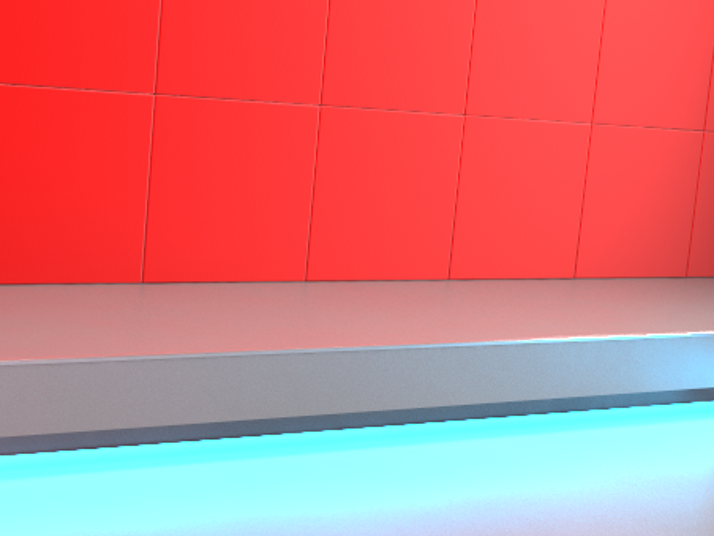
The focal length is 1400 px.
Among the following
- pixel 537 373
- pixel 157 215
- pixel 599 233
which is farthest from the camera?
pixel 599 233

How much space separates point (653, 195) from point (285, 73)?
4.77 feet

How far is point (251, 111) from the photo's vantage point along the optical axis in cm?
380

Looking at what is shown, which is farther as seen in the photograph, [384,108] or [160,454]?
[384,108]

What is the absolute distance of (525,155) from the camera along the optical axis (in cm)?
432

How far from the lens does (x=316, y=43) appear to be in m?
3.87

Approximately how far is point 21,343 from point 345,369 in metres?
0.71

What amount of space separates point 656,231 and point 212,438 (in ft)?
6.67

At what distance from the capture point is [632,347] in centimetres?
360

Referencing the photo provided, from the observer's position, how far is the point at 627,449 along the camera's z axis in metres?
3.45

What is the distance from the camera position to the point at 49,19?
3.46 meters

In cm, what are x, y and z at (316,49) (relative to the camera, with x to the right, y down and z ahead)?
(-11, -60, 387)

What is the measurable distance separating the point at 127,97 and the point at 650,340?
4.89ft

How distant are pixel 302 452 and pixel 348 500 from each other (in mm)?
331

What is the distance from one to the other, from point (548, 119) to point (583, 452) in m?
1.32

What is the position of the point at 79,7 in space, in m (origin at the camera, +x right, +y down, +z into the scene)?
(-0.69, -0.65, 3.50)

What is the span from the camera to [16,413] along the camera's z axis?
2750 millimetres

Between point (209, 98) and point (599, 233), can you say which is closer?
point (209, 98)

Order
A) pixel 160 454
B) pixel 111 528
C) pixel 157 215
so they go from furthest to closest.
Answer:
pixel 157 215, pixel 160 454, pixel 111 528

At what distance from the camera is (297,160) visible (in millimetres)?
3901

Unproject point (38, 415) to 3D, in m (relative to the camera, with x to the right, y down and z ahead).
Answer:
(-0.63, 0.29, 2.77)

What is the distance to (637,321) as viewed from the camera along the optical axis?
3.82 meters

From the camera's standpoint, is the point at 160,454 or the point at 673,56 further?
the point at 673,56
